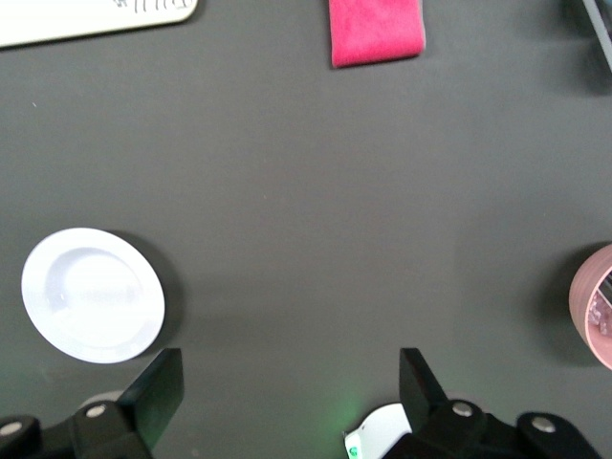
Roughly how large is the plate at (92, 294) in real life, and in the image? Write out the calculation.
Real size ~ 22.4 cm
Edge pixels: (39, 243), (145, 348)
Size in the image = sqrt((145 - 39)**2 + (348 - 243)**2) = 149 px
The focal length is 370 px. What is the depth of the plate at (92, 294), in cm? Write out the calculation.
Distance from the camera = focal length * real size / size in the image = 370 * 22.4 / 149 = 55.6 cm
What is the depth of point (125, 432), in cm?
9.2
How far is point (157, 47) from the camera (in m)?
0.506
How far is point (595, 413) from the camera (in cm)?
60.2
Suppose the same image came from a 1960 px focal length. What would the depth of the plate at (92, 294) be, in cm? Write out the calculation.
Distance from the camera = focal length * real size / size in the image = 1960 * 22.4 / 149 = 294.7 cm
